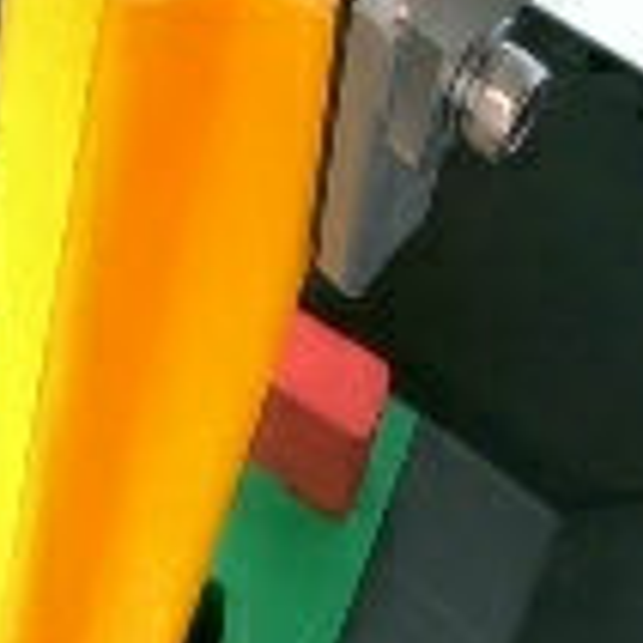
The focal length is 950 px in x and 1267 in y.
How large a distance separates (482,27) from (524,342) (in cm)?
28.9

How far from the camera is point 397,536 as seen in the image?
409 millimetres

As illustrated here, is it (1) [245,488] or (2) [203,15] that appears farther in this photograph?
(1) [245,488]

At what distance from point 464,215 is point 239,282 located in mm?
239

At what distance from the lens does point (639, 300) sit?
35.6 cm

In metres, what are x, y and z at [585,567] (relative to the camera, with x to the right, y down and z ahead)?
(0.102, 0.072, 0.395)

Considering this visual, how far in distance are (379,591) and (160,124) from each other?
0.292 m

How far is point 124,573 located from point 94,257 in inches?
2.52

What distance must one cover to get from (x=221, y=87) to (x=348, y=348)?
196 mm

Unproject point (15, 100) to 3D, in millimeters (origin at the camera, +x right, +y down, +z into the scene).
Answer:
(-49, -27, 146)

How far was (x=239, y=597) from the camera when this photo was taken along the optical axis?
33.8 centimetres

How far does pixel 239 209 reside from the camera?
0.140 metres

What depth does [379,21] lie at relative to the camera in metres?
0.113

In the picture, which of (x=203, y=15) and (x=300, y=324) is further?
(x=300, y=324)

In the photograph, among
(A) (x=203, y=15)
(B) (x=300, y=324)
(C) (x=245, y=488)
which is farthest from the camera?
(C) (x=245, y=488)

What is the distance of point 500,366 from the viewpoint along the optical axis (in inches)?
15.81

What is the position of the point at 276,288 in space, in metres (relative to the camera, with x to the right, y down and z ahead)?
(-0.007, -0.004, 0.148)

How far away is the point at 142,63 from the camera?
121mm

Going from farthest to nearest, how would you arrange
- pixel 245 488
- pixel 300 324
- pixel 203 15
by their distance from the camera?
pixel 245 488
pixel 300 324
pixel 203 15

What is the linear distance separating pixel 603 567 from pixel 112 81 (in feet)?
1.034

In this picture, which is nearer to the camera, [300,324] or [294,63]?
[294,63]

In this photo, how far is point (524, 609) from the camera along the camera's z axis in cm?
40.2

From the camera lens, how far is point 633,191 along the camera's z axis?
338mm
